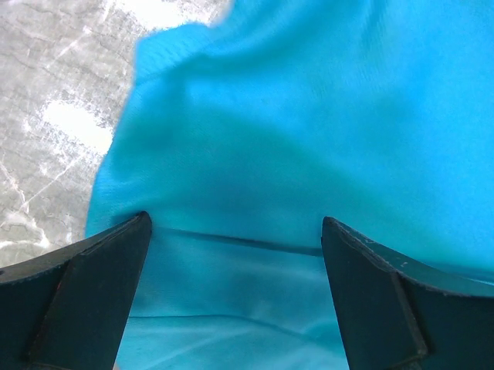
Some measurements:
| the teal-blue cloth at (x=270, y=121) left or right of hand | Right. |
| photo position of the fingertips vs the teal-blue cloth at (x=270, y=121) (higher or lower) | Lower. |
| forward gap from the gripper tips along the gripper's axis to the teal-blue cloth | 3.9 centimetres. |
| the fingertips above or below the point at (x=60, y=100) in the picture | Below. |
